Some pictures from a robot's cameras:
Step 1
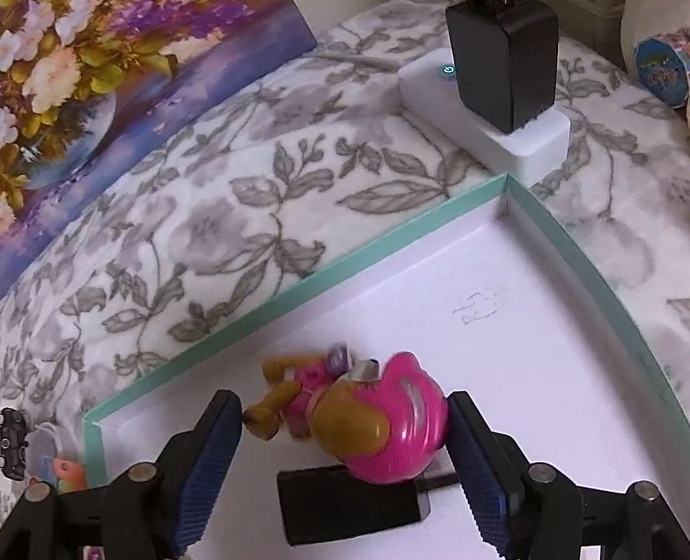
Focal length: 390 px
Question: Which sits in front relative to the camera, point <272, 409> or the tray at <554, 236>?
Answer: point <272, 409>

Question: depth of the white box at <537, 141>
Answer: 0.174m

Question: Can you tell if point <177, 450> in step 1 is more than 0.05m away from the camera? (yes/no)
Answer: yes

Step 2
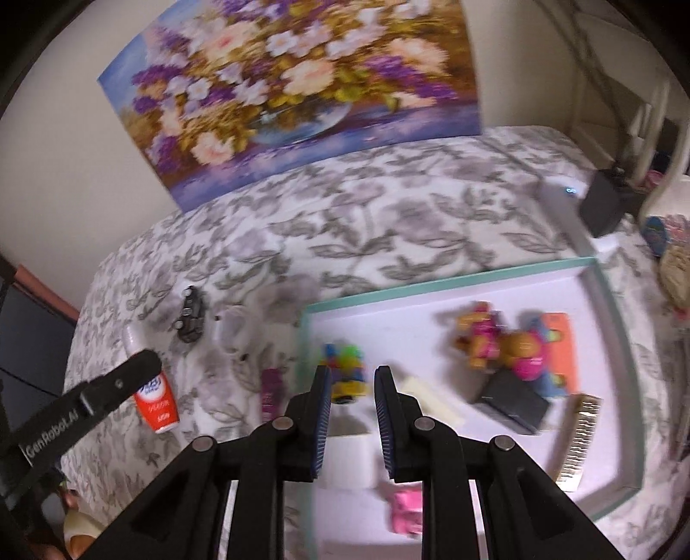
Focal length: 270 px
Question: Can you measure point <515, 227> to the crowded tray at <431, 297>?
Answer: 0.137m

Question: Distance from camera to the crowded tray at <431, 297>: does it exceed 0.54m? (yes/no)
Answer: no

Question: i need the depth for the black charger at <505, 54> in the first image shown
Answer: 0.134m

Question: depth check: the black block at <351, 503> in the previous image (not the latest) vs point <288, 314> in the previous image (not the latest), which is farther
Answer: point <288, 314> in the previous image (not the latest)

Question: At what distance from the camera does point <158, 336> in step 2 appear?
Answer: 0.320m

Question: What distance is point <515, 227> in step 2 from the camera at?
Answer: 0.241m

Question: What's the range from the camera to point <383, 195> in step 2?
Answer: 0.307m

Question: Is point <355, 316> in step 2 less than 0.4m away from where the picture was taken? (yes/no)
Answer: yes

